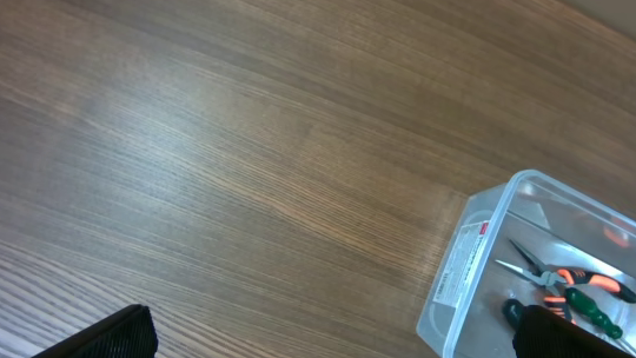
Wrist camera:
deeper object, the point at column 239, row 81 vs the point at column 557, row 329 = the point at column 239, row 81
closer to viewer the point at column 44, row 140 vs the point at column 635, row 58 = the point at column 44, row 140
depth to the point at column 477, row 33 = 44 cm
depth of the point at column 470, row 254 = 33 cm
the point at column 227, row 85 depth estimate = 40 cm
